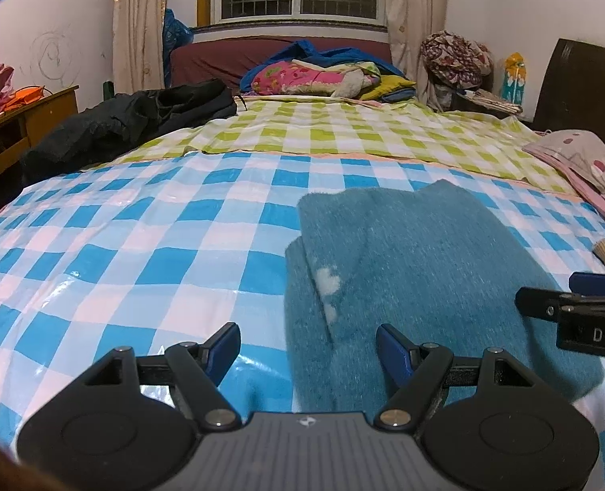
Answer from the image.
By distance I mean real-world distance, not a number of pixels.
- Euclidean pixel (205, 245)–pixel (534, 115): 65.7 in
- greater camera distance (pixel (455, 100), pixel (99, 334)): pixel (455, 100)
- depth reading for pixel (205, 245): 12.2 in
- pixel (296, 16) vs pixel (299, 382) nearer: pixel (299, 382)
- pixel (538, 96) observed depth: 44.7 in
- lens-to-pixel (534, 115) distance: 42.8 in
- point-to-point distance pixel (296, 16)–pixel (99, 334): 92.2 in
